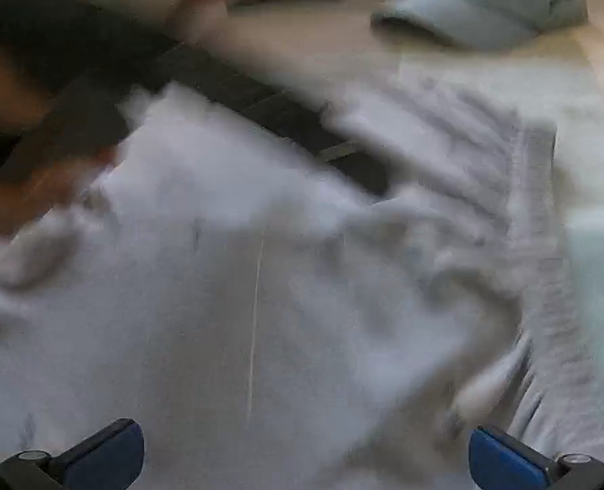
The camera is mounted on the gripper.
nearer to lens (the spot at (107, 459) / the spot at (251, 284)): the spot at (107, 459)
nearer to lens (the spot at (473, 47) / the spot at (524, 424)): the spot at (524, 424)
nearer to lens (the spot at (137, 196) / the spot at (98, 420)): the spot at (98, 420)
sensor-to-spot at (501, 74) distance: 0.375 m
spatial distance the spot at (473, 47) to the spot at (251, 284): 0.323 m
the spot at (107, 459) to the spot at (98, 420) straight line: 0.092 m
